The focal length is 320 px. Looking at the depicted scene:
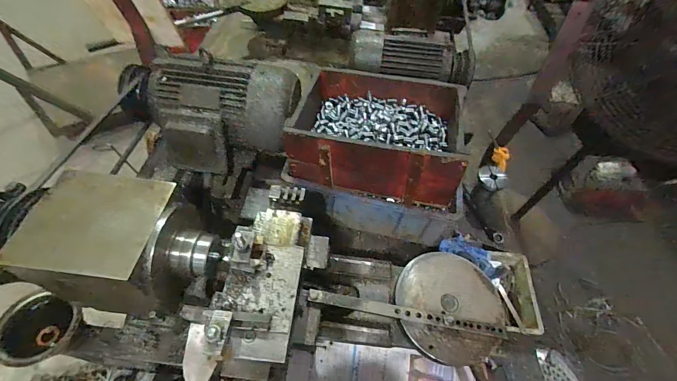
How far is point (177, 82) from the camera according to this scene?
663 millimetres

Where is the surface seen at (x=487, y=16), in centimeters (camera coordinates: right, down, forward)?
(52.8, -61.5, 113.9)

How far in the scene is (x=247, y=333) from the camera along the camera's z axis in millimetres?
459

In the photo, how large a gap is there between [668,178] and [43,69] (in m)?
3.407

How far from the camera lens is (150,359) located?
0.638 meters

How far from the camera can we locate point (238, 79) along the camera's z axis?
671 mm

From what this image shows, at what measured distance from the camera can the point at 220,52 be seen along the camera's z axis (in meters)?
1.244

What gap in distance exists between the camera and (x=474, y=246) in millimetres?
757

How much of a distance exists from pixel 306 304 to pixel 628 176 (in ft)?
6.023

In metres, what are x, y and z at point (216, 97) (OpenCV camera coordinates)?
(-0.253, -0.192, 0.664)

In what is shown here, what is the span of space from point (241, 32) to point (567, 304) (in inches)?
74.10

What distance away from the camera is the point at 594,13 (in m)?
2.121

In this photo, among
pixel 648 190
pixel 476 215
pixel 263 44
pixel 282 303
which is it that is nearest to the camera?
pixel 282 303

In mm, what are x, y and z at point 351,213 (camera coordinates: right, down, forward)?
(30, 54, 758)

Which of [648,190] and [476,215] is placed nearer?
[476,215]

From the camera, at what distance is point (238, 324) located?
46.7cm

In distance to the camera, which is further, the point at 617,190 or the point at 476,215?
the point at 617,190

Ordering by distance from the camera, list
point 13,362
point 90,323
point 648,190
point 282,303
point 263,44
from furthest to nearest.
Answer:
point 648,190, point 263,44, point 90,323, point 13,362, point 282,303

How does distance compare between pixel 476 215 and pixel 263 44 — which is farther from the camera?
pixel 263 44

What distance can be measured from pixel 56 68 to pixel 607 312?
327.9 cm

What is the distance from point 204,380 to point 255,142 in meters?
0.451

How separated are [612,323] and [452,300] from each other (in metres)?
1.332

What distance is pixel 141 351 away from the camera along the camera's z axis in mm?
637
